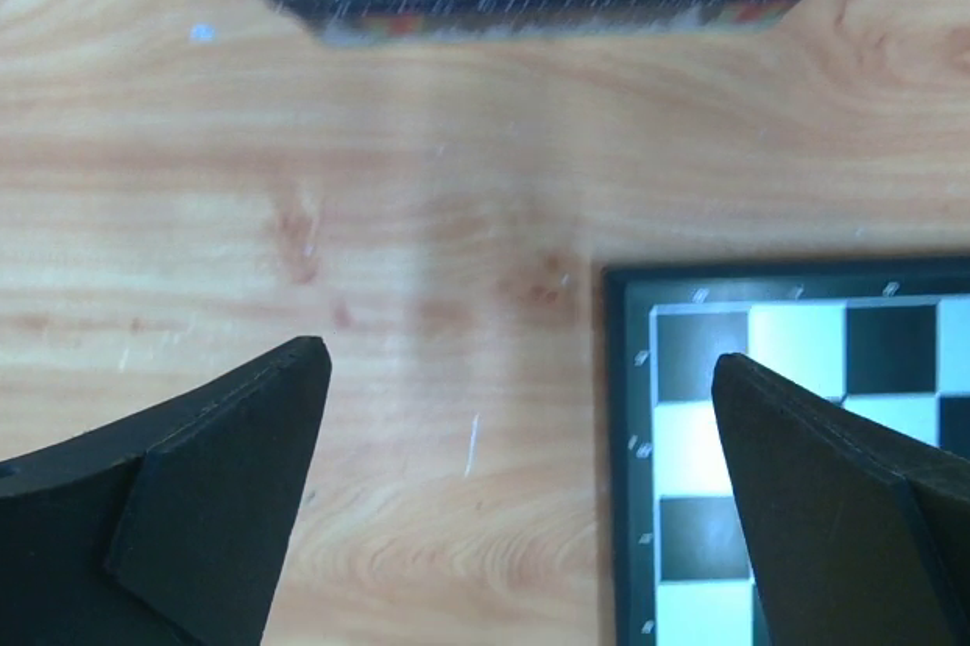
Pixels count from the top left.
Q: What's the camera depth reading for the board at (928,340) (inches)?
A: About 8.8 in.
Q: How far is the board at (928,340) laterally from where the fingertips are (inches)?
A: 5.4 in to the right.
